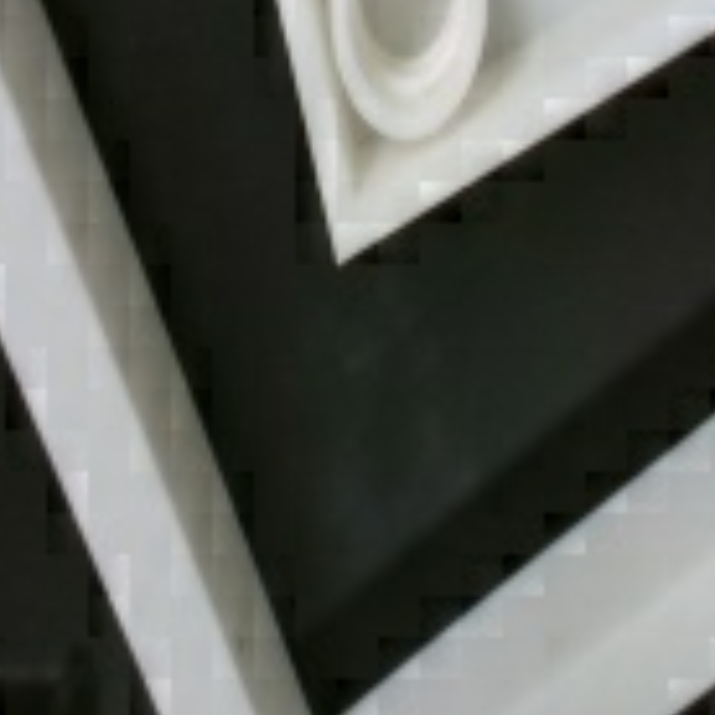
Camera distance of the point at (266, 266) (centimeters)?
The point at (266, 266) sits about 20.8 cm away.
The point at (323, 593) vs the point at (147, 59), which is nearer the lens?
Looks like the point at (147, 59).
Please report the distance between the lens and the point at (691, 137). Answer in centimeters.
The point at (691, 137) sits about 19.9 cm away.
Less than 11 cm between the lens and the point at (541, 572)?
No.
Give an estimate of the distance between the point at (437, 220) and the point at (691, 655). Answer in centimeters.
Close to 8.6 cm.
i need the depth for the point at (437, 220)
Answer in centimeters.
20.5 cm or so.
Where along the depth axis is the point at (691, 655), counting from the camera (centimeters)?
19.9 cm from the camera.
